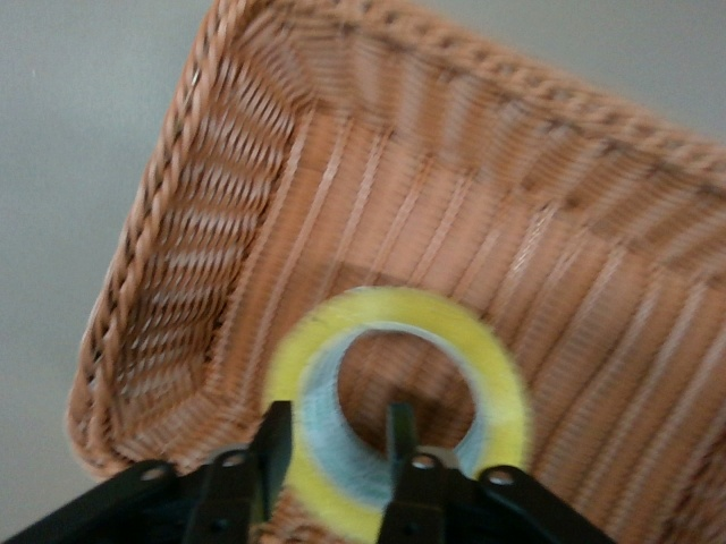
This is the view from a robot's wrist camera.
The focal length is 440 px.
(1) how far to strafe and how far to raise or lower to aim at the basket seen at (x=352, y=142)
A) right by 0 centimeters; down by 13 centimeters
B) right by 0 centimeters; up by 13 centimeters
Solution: B)
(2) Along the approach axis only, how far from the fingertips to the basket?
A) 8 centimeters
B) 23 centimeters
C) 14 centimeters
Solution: A)
